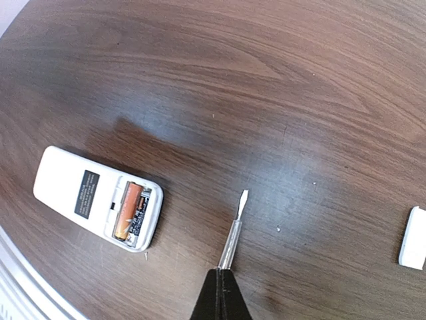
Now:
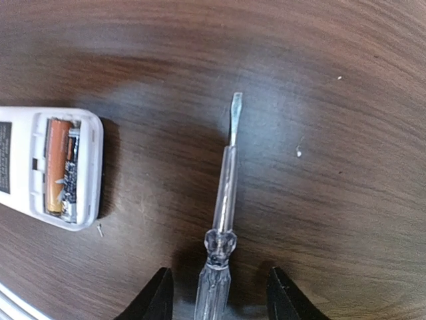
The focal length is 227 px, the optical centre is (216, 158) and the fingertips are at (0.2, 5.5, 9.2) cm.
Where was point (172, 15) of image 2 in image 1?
[214, 130]
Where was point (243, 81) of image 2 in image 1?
[251, 182]
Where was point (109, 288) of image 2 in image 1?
[140, 295]
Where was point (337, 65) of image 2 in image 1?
[314, 174]
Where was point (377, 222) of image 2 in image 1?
[331, 280]
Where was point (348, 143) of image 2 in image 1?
[313, 226]
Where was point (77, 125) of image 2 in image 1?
[147, 190]
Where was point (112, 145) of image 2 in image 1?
[166, 206]
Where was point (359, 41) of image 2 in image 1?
[335, 156]
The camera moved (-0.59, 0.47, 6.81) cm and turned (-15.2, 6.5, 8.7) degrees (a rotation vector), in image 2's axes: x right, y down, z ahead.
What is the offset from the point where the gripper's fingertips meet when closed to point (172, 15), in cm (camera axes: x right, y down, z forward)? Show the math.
Same point in image 1: (214, 130)
Lens distortion: too large to triangulate
Depth ~ 9.3 cm
Right of the camera ~ -2.1 cm
Down from the camera ~ -6.9 cm
Offset = (right, down, depth) - fingertips = (-2.1, -6.9, 9.3) - (0.2, 5.5, 9.2) = (-2.3, -12.4, 0.1) cm
Would the fingertips close on that exact spot? no
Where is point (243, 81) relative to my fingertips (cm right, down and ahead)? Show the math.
Same point in image 1: (251, 182)
Lens distortion: too large to triangulate
Depth ~ 9.4 cm
Right of the camera ~ 1.2 cm
Down from the camera ~ -3.3 cm
Offset = (right, down, depth) - fingertips = (1.2, -3.3, 9.4) - (0.2, 5.5, 9.2) = (1.0, -8.8, 0.2) cm
Would the fingertips close on that exact spot? no
